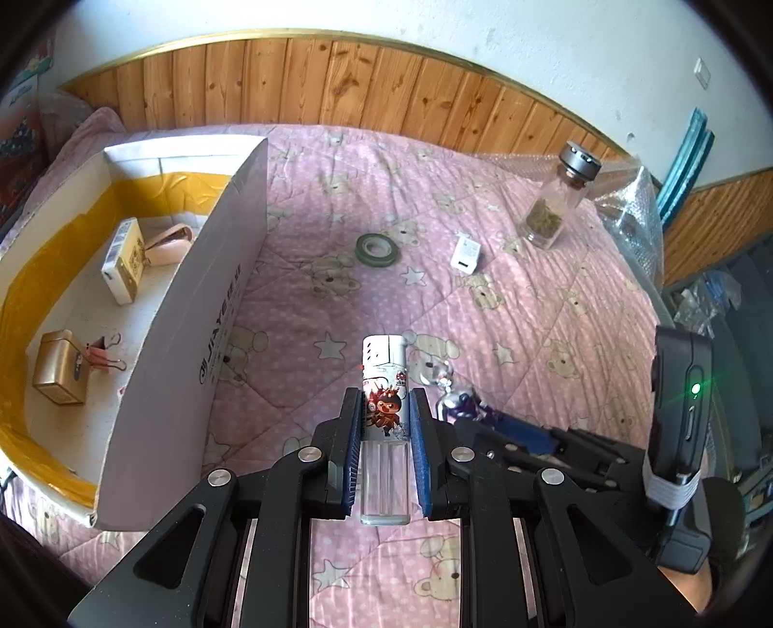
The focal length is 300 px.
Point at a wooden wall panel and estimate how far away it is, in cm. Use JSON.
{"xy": [338, 81], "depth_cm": 45.8}
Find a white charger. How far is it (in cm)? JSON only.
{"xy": [466, 253], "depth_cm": 34.3}
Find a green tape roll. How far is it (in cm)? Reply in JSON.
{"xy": [376, 248], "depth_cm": 33.7}
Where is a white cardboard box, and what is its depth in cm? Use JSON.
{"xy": [193, 338], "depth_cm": 14.7}
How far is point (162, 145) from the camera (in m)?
0.200
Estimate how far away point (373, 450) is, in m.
0.106
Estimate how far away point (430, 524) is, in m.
0.181
